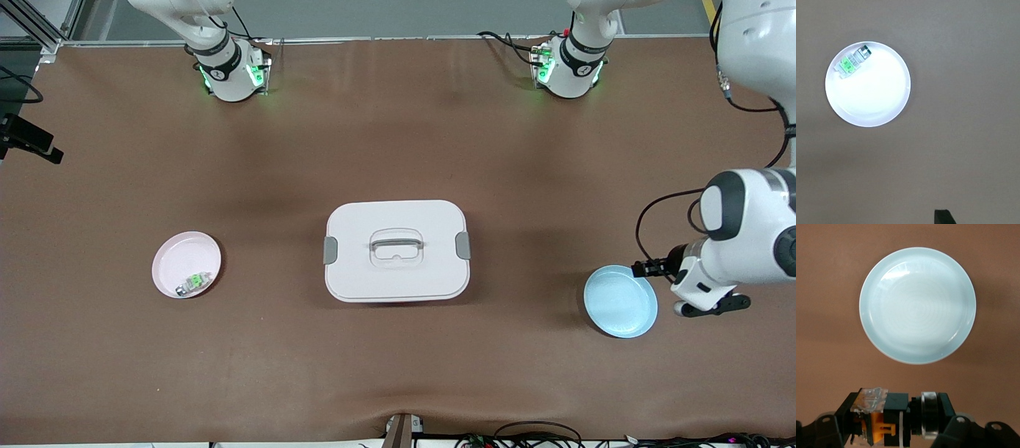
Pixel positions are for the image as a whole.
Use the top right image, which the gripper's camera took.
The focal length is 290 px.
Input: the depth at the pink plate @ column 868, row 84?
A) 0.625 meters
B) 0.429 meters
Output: A
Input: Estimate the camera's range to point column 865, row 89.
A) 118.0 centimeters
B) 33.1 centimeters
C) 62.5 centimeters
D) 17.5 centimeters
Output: C
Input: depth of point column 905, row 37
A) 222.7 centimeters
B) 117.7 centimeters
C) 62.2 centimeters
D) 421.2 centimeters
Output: C
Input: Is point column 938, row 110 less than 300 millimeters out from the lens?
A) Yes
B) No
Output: B
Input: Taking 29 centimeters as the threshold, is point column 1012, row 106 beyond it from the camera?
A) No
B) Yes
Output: B
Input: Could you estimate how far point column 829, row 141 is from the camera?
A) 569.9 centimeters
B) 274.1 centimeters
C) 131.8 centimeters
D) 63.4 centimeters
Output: D
